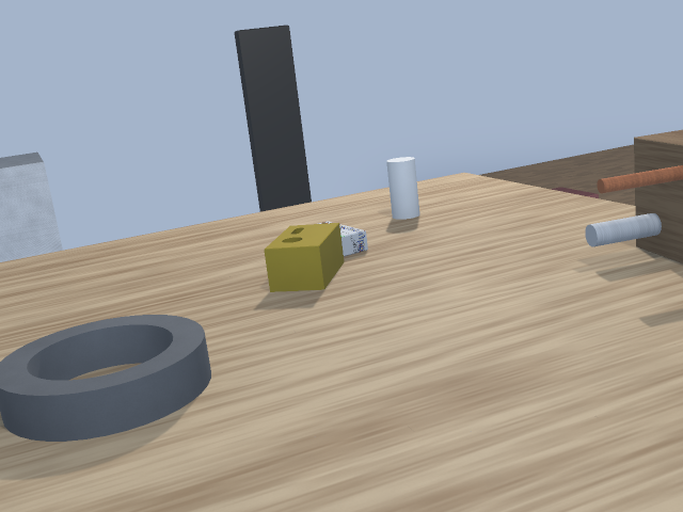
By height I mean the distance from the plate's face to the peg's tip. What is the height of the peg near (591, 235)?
~4.9cm.

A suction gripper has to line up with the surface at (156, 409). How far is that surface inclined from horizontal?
~90 deg.

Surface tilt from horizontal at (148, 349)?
~90 deg.

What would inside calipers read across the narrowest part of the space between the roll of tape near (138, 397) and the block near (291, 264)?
~11.2cm.

